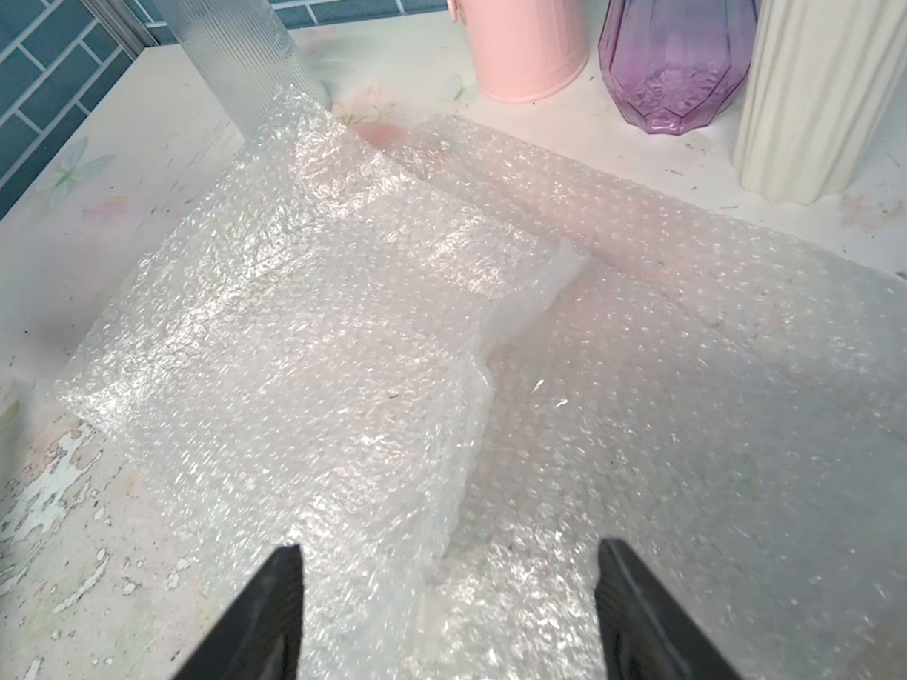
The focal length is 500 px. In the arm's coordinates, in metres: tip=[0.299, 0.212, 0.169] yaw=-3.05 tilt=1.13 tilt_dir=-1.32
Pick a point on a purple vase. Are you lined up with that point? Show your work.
Purple vase: pixel (678, 31)
Spot straight below the gripper: (552, 626)
Error right in the picture ≈ 0.113 m
Error up in the picture ≈ 0.256 m
Picture right, in the arm's axes = (cos(yaw), sin(yaw)) = (cos(-3.05), sin(-3.05)) = (-0.996, -0.091)
Picture up, in the arm's axes = (-sin(yaw), cos(yaw)) = (0.091, -0.996)
Move = error right × picture right + error up × picture up = 0.113 × (-0.996, -0.091) + 0.256 × (0.091, -0.996) = (-0.089, -0.265) m
Goal = tip + move = (0.299, 0.212) + (-0.089, -0.265) = (0.210, -0.053) m
Length of the move = √((-0.089)² + (-0.265)²) = 0.280 m
Lined up (within 0.02 m)? 0.280 ≥ 0.02, so no
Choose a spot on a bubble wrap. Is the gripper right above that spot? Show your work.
Bubble wrap: pixel (278, 367)
Spot straight below the gripper: (552, 626)
Error right in the picture ≈ -0.164 m
Error up in the picture ≈ 0.137 m
Picture right, in the arm's axes = (cos(yaw), sin(yaw)) = (cos(-3.05), sin(-3.05)) = (-0.996, -0.091)
Picture up, in the arm's axes = (-sin(yaw), cos(yaw)) = (0.091, -0.996)
Move = error right × picture right + error up × picture up = -0.164 × (-0.996, -0.091) + 0.137 × (0.091, -0.996) = (0.176, -0.122) m
Goal = tip + move = (0.299, 0.212) + (0.176, -0.122) = (0.475, 0.090) m
Length of the move = √(0.176² + (-0.122)²) = 0.214 m
Lined up (within 0.02 m)? 0.214 ≥ 0.02, so no
